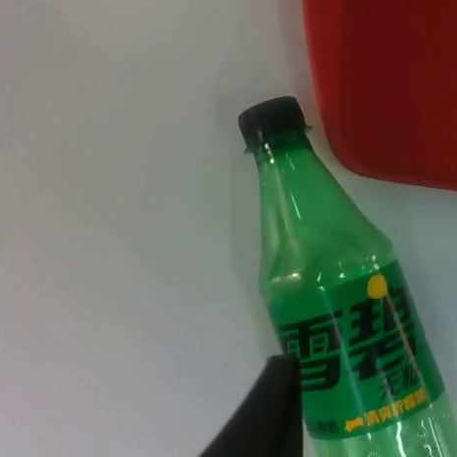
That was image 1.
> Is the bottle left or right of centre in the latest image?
Right.
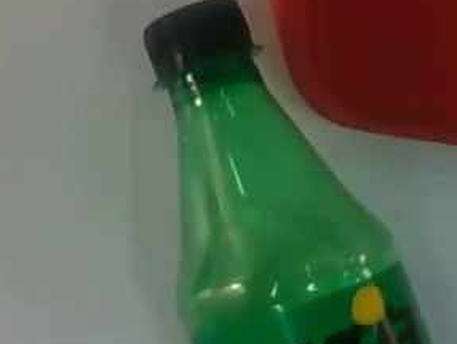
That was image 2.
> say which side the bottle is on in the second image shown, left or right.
Right.
